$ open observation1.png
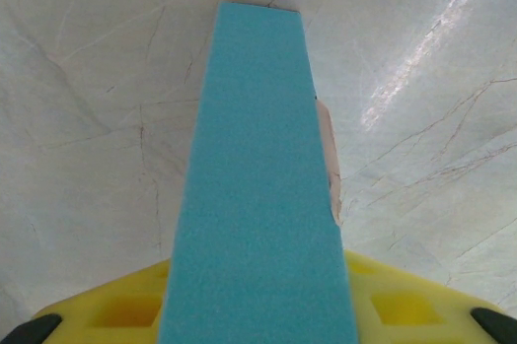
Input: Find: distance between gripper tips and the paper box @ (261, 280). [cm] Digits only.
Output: 3.5
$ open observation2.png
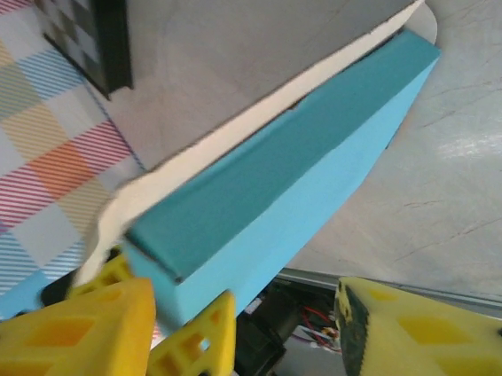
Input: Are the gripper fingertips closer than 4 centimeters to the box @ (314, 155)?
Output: Nope
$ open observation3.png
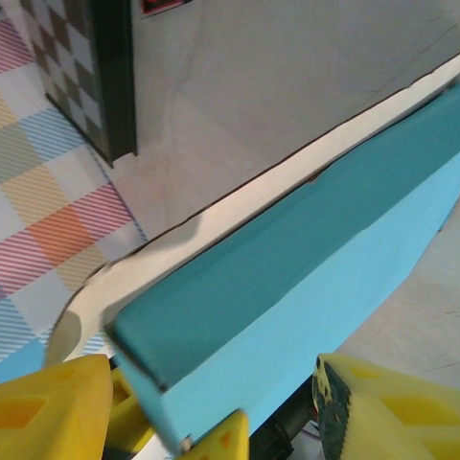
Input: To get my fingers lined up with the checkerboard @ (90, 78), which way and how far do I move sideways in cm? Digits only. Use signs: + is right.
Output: -13.1
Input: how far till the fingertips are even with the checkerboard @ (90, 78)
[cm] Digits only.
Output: 38.0
